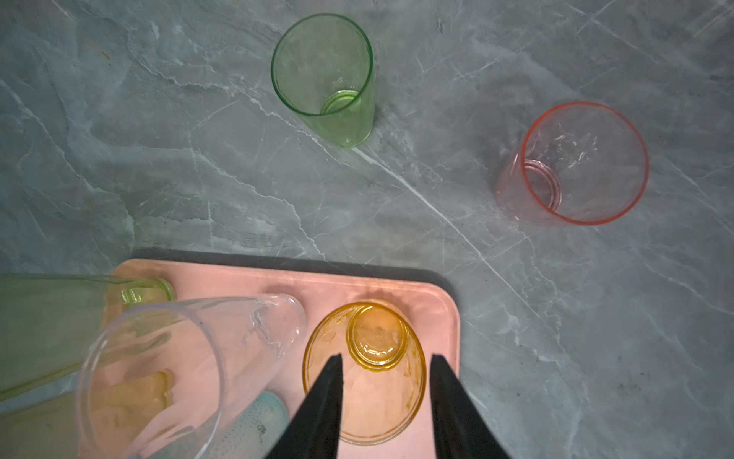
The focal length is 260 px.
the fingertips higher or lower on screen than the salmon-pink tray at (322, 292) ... lower
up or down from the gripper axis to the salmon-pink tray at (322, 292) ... down
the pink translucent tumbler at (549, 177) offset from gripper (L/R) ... right 17.5 cm
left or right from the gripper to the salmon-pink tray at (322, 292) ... left
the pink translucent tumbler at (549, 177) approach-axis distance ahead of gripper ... 19.5 cm
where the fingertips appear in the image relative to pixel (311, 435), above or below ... above
